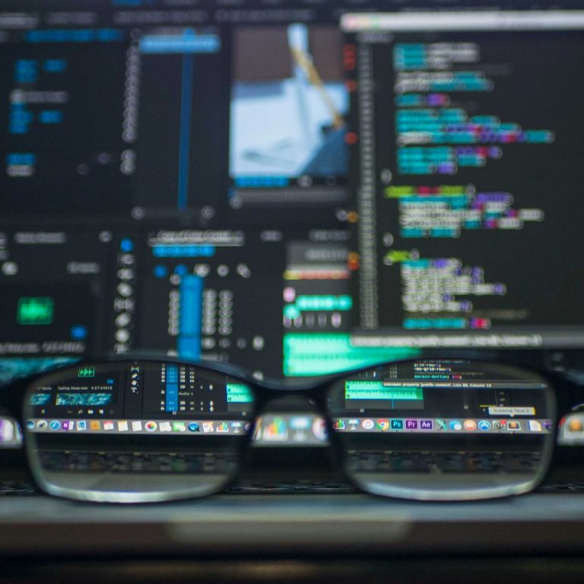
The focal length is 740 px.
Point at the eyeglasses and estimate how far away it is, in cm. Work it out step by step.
Location: (226, 411)
Edge pixels: (24, 430), (553, 426)
Size in the image = √((553 − 24)² + (430 − 426)²) = 529 px
Actual size ≈ 12.4 cm
Distance = focal length × actual size ÷ size in the image = 740 × 12.4 ÷ 529 = 17.3 cm
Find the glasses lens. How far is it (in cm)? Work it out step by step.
Location: (137, 430)
Edge pixels: (27, 434), (249, 427)
Size in the image = √((249 − 27)² + (434 − 427)²) = 222 px
Actual size ≈ 5.2 cm
Distance = focal length × actual size ÷ size in the image = 740 × 5.2 ÷ 222 = 17.3 cm
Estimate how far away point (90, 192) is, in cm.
23.8
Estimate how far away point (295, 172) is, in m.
0.236
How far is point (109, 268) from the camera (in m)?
0.229
